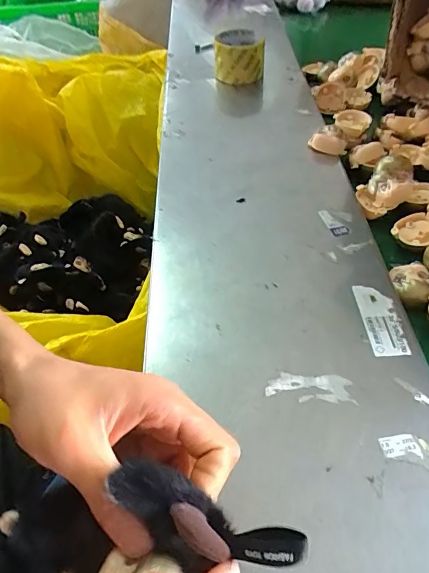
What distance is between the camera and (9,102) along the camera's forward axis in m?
0.875

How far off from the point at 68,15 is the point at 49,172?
3.183 feet

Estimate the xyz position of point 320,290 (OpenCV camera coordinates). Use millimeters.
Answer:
(103, 4, 403)

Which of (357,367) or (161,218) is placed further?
(161,218)

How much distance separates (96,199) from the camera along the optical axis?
2.861ft

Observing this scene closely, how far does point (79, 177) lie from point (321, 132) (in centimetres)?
62.1

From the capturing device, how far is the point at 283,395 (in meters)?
0.334

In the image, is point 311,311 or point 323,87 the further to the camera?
point 323,87

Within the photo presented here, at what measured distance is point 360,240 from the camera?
445mm

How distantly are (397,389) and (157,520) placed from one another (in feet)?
0.767

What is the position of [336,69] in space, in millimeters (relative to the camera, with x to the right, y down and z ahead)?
(206, -365, 704)

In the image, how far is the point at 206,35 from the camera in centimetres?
107.3

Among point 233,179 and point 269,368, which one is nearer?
point 269,368

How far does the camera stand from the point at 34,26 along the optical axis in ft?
3.874

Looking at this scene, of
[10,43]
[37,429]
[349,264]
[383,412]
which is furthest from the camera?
[10,43]

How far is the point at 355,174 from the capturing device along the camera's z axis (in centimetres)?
55.3

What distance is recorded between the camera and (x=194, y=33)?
1122mm

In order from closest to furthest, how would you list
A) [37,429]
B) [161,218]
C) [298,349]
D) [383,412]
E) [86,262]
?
[37,429], [383,412], [298,349], [161,218], [86,262]

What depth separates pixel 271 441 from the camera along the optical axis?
31.2 centimetres

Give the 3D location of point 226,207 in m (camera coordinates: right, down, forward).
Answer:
(0.014, -0.095, 0.497)

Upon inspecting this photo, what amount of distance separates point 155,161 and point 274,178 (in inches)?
18.33

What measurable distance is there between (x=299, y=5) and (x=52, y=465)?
1.086 meters
